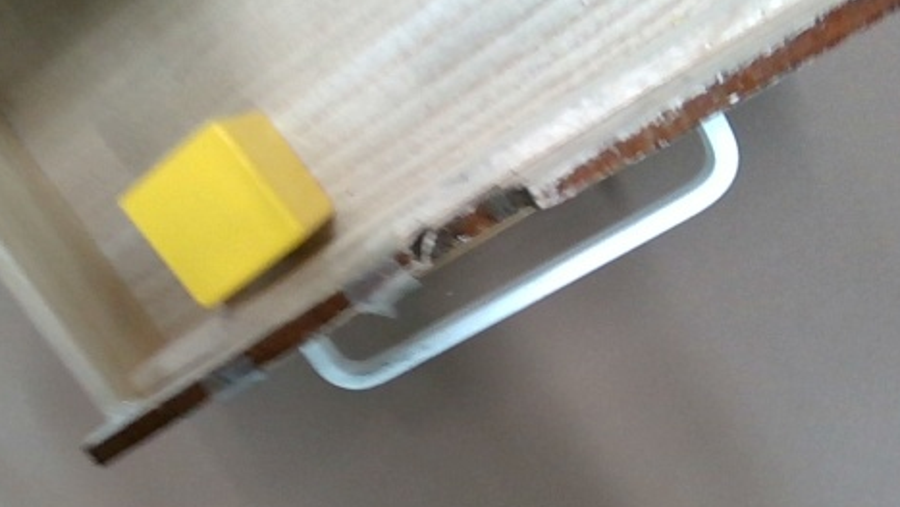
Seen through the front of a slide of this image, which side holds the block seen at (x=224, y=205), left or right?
left
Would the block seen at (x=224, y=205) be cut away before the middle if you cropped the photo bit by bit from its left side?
yes
